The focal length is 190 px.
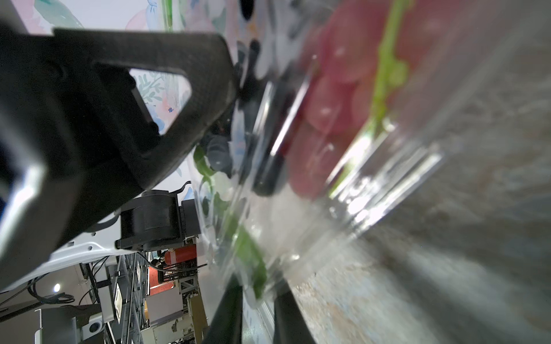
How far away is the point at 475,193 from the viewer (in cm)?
6.2

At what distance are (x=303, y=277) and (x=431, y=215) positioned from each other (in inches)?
4.05

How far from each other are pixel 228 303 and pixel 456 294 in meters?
0.08

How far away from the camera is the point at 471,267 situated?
66 mm

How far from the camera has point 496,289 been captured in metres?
0.06

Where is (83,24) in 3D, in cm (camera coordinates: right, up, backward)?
(-43.8, 32.9, -46.1)

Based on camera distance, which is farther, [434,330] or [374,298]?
[374,298]

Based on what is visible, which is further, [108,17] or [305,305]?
[108,17]

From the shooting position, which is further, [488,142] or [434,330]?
[434,330]

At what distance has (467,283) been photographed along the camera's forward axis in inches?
2.64

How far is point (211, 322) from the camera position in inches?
2.41

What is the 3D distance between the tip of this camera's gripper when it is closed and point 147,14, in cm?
67.4

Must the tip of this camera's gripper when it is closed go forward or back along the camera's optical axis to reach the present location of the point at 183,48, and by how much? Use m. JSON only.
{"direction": "back", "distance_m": 0.032}

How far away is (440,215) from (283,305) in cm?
6.5

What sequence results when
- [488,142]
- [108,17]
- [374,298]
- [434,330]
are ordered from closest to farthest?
1. [488,142]
2. [434,330]
3. [374,298]
4. [108,17]

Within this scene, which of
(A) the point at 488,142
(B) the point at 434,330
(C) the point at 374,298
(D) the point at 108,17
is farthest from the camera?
(D) the point at 108,17

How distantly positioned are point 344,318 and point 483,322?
73 mm

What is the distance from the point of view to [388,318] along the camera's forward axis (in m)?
0.10

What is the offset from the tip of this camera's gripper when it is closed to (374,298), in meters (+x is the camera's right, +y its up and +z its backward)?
(0.056, -0.011, -0.006)

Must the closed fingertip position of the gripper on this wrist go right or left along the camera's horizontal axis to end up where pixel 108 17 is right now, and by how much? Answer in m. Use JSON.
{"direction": "left", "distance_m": 0.391}

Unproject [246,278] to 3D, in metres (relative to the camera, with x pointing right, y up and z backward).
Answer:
(-0.010, -0.049, -0.095)

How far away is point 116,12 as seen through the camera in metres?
0.48

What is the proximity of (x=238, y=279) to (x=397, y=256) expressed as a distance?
0.244 ft

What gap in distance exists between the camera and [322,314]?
2.62 inches

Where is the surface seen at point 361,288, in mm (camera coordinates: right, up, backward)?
(53, -61, -108)

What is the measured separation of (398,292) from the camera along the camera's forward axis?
3.54 inches
